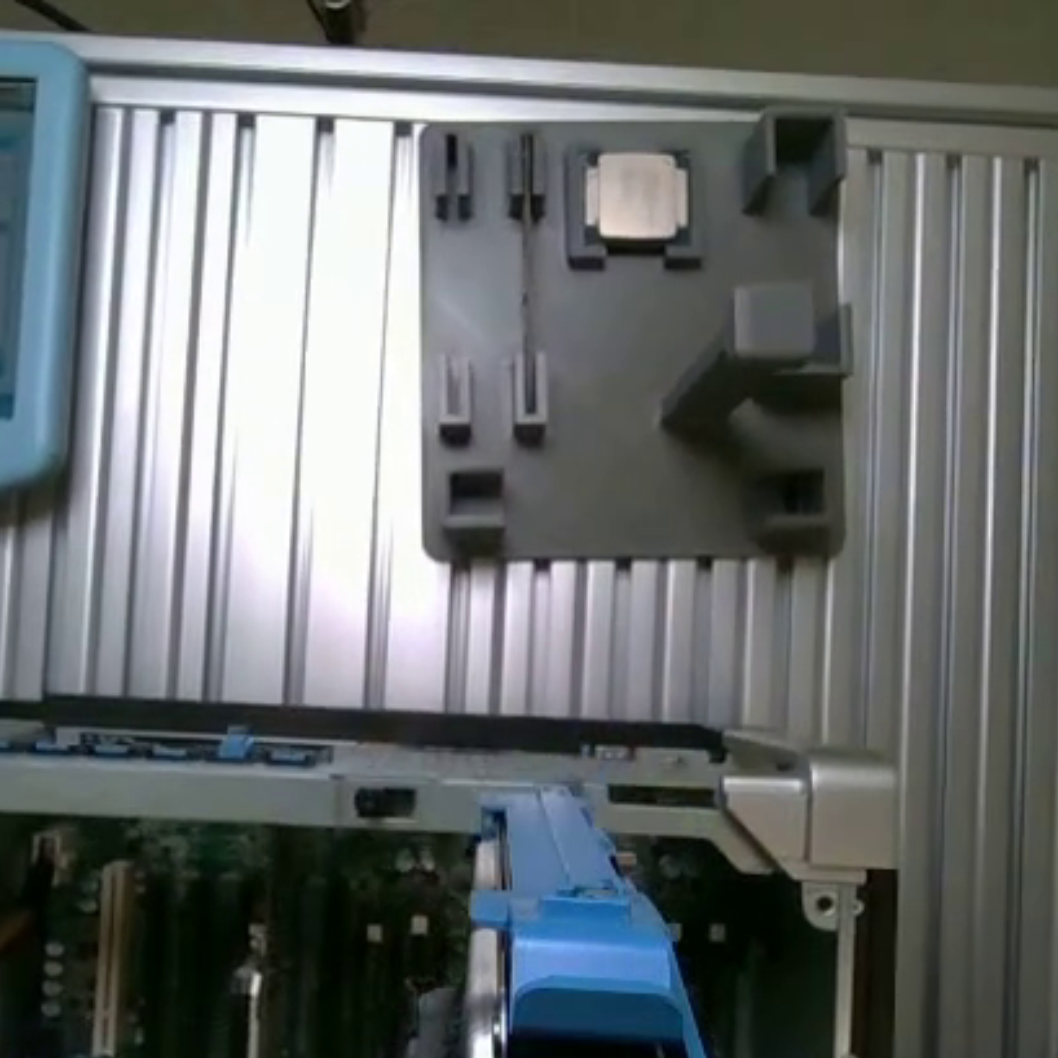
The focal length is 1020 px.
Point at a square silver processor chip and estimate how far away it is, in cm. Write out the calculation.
Position in the image: (635, 187)
Edges: (585, 197), (686, 197)
Size in the image = 686 - 585 = 101 px
True size ~ 4.9 cm
Distance from the camera = focal length * true size / size in the image = 1020 * 4.9 / 101 = 49.5 cm
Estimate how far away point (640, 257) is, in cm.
49.9
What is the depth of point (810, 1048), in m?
0.36
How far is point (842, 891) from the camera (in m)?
0.33
